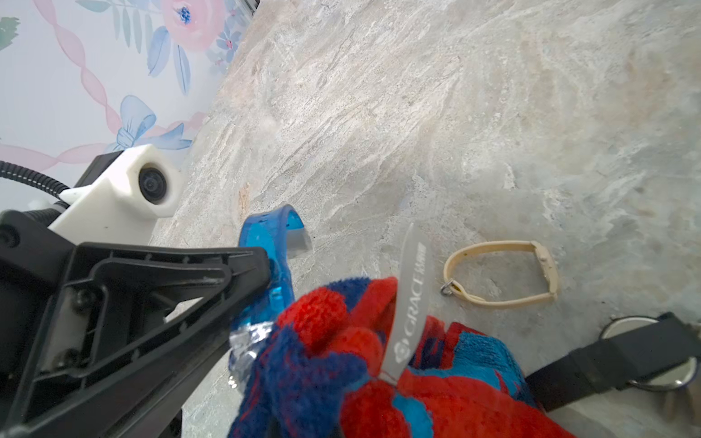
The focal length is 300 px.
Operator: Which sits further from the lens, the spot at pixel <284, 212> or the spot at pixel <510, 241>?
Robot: spot at pixel <510, 241>
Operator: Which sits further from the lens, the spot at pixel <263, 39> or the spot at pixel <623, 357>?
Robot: spot at pixel <263, 39>
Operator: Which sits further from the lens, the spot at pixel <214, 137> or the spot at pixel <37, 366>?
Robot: spot at pixel <214, 137>
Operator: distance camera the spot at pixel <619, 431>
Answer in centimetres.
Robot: 20.0
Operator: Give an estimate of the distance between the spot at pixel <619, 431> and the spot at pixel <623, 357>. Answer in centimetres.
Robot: 5.5
